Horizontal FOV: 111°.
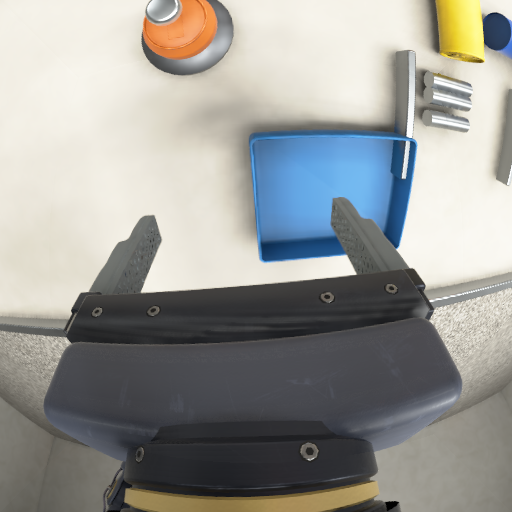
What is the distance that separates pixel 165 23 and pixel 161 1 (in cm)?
2.0

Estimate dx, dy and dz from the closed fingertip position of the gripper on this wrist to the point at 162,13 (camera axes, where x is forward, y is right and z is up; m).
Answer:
(-0.037, -0.060, 0.152)

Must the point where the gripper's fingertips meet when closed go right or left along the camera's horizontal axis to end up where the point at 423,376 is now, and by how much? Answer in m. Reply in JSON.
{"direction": "right", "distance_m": 0.046}

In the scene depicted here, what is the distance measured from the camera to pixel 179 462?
33 mm

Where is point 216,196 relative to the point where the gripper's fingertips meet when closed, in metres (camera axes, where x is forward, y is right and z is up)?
(0.158, -0.042, 0.051)

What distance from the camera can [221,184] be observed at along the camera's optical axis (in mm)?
312

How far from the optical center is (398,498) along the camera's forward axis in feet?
10.147

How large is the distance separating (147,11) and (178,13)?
24 millimetres

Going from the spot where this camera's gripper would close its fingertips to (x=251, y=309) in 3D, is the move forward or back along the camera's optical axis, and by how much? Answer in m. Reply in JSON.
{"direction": "back", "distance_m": 0.091}

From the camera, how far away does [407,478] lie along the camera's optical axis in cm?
340.6

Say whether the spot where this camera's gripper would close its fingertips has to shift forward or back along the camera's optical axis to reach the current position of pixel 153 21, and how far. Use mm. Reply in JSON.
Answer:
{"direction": "back", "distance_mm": 34}

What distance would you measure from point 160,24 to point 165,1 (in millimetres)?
20

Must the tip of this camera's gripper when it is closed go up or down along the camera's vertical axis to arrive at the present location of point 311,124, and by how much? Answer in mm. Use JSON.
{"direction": "up", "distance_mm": 128}

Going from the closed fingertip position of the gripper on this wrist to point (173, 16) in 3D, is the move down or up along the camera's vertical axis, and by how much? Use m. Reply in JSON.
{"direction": "up", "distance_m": 0.150}

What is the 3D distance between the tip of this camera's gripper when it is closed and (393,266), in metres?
0.095

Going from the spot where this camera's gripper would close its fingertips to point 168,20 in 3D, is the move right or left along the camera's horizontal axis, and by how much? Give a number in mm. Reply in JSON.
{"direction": "left", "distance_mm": 56}

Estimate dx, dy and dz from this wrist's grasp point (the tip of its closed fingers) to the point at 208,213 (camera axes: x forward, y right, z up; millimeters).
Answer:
(171, -54, 31)

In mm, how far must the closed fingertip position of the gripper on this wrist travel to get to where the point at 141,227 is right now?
62

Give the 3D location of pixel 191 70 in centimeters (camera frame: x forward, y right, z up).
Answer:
(22.3, -6.7, 19.4)

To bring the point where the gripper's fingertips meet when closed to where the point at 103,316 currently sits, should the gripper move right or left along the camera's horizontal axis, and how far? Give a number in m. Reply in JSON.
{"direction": "left", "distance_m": 0.040}
